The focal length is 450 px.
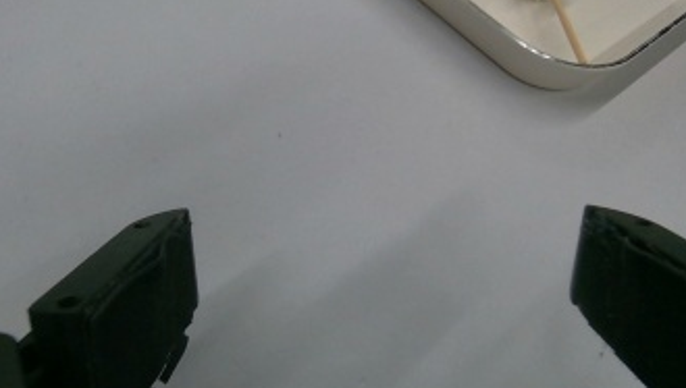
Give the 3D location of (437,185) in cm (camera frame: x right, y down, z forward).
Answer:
(3.0, -0.3, 14.6)

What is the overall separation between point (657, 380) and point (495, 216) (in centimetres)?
7.4

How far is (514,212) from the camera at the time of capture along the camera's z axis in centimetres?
14.5

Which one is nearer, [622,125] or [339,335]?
[339,335]

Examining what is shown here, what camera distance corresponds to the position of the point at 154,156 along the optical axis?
5.42 inches

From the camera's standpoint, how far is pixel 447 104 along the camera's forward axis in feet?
0.54

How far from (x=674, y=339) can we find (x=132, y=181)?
133 millimetres

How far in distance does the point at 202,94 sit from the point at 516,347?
12.5 cm

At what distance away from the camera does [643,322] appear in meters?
0.07

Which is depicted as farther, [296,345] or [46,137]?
[46,137]

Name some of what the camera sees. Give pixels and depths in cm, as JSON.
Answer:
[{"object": "skewer", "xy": [564, 21], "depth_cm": 19.4}]

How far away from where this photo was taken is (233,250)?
12.6 cm

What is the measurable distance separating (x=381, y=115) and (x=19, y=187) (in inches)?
4.45

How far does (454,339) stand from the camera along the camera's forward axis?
0.12 m

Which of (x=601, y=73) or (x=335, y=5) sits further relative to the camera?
(x=335, y=5)

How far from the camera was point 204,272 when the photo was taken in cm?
12.1

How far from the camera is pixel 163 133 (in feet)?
0.47

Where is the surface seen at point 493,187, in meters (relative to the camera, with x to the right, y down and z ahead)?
(0.049, -0.002, 0.149)
